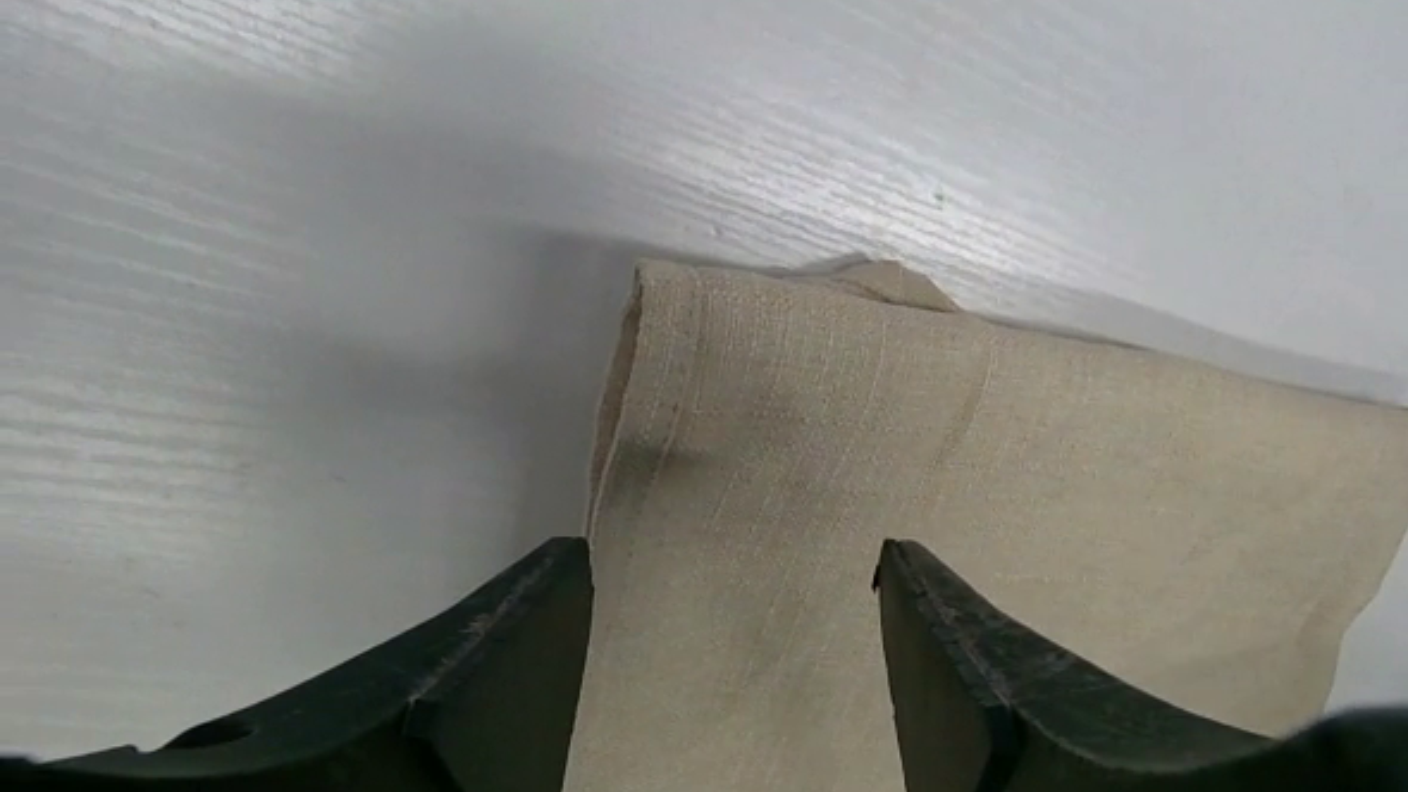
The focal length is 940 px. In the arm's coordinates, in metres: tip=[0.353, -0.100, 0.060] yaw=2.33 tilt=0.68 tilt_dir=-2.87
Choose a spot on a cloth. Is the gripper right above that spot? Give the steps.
Cloth: at (1189, 523)
Where the gripper would land: (675, 489)
Offset right in the image ≈ 0.132 m
Offset up in the image ≈ -0.028 m
Image right, in the arm's axes = (cos(yaw), sin(yaw)) = (cos(2.33), sin(2.33)) = (-0.688, 0.725)
Image up, in the arm's axes = (-sin(yaw), cos(yaw)) = (-0.725, -0.688)
Move = offset right × image right + offset up × image up = 0.132 × (-0.688, 0.725) + (-0.028) × (-0.725, -0.688) = (-0.071, 0.115) m
Target = tip + move = (0.353, -0.100) + (-0.071, 0.115) = (0.282, 0.015) m
Distance to move = √((-0.071)² + 0.115²) = 0.135 m
Lined up (within 0.02 m)? 0.135 ≥ 0.02, so no
